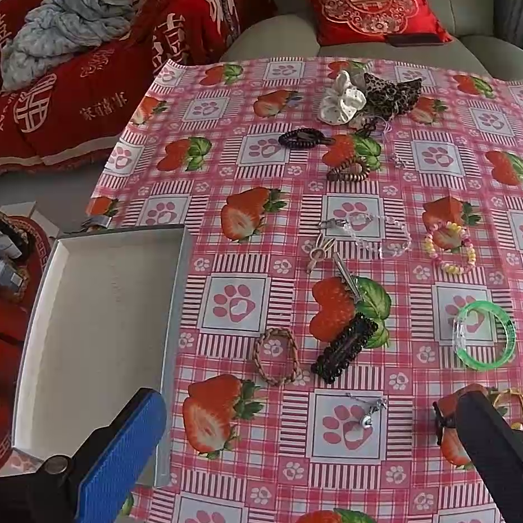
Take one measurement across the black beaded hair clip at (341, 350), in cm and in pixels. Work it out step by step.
True span ≈ 7.8 cm
Edge pixels: (319, 376), (369, 319)
Span in pixels = √((369 − 319)² + (376 − 319)²) = 76 px
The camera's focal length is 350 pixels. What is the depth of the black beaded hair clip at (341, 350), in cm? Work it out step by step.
Distance from the camera = focal length × true span / span in pixels = 350 × 7.8 / 76 = 35.9 cm
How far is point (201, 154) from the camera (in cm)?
47.7
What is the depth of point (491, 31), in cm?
89.7
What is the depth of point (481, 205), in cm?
41.7
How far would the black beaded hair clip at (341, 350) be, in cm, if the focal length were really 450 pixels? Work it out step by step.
Distance from the camera = focal length × true span / span in pixels = 450 × 7.8 / 76 = 46.2 cm
